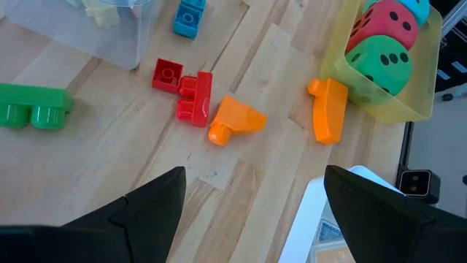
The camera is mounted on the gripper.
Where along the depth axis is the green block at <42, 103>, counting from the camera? The camera sees the green block at <42, 103> at a depth of 0.230 m.
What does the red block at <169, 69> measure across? The red block at <169, 69> measures 0.031 m across.
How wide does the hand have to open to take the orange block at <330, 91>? Side to side, the width of the orange block at <330, 91> is about 0.046 m.
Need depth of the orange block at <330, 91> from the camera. The camera sees the orange block at <330, 91> at a depth of 0.359 m.
